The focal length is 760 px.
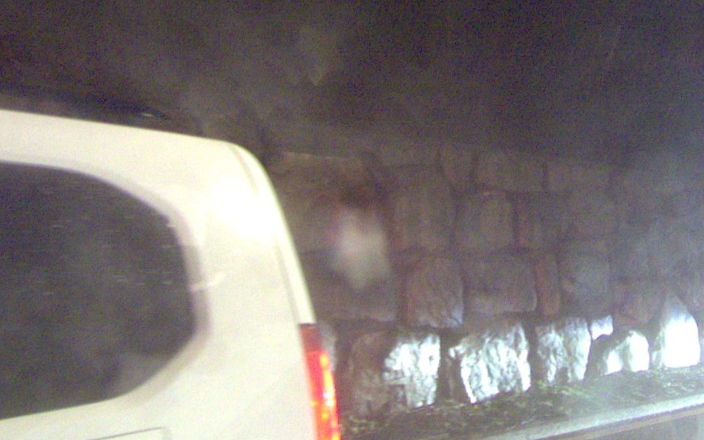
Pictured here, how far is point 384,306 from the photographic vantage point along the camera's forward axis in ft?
22.4

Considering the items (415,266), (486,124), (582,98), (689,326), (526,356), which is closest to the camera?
(415,266)

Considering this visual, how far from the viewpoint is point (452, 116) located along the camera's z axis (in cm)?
1304

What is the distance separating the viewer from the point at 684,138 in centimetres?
1864

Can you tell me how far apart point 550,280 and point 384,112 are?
14.9 feet

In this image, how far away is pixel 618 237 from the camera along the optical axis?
30.0ft

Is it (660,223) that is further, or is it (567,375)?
(660,223)

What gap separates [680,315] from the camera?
9.72 meters

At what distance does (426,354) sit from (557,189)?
2872 millimetres

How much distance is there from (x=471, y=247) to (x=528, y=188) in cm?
117

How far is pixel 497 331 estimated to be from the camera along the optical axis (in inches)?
300

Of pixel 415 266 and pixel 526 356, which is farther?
pixel 526 356

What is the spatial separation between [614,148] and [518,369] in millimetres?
9776

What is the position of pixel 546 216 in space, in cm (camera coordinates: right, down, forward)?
(218, -4, 835)

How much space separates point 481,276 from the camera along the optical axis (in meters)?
7.62

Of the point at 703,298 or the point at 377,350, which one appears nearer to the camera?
the point at 377,350

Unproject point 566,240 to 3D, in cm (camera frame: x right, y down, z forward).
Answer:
(248, 23, 862)

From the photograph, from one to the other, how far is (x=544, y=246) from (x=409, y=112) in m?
4.45

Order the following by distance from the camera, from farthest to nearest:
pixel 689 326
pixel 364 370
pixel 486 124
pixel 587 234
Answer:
pixel 486 124 > pixel 689 326 > pixel 587 234 > pixel 364 370

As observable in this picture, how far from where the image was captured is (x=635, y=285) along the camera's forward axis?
918cm

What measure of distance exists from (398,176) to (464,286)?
1.26 meters

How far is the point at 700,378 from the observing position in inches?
337

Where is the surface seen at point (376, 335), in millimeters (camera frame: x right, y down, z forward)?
(235, 987, 6709)
